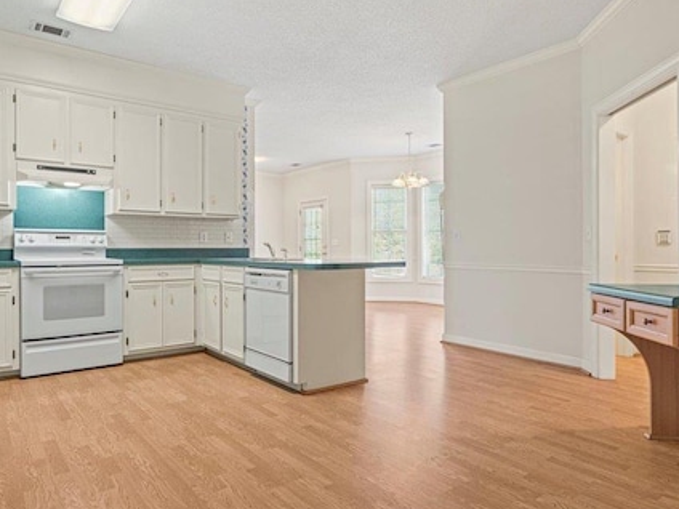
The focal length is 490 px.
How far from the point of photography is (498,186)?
5.11 meters

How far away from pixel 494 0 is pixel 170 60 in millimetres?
2893

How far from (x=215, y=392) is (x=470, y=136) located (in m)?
3.74

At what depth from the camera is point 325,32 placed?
414cm

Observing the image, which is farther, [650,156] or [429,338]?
[429,338]

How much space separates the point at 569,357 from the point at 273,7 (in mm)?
3856

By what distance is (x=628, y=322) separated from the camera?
247 centimetres

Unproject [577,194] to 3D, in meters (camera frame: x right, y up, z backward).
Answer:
(2.06, 0.53, -4.50)

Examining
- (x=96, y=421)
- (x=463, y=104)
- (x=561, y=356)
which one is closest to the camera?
(x=96, y=421)

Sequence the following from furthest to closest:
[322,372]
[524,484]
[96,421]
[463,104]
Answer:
1. [463,104]
2. [322,372]
3. [96,421]
4. [524,484]

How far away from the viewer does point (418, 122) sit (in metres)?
7.31

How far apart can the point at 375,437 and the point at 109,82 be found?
3.95m

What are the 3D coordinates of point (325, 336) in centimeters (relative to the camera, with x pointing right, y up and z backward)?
(-12, -62, -369)

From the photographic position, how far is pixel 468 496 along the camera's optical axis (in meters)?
2.14

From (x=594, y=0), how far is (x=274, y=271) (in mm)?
3119

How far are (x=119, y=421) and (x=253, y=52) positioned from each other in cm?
336

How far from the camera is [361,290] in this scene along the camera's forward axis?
3.87m

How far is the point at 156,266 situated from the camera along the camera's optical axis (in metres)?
4.52

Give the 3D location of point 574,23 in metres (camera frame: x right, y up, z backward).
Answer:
(1.90, 1.90, -4.19)

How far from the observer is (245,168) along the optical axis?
5667 millimetres

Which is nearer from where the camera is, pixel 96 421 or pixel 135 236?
pixel 96 421

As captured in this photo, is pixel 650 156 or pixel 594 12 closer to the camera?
pixel 594 12

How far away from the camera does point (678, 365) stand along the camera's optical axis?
2.92 m
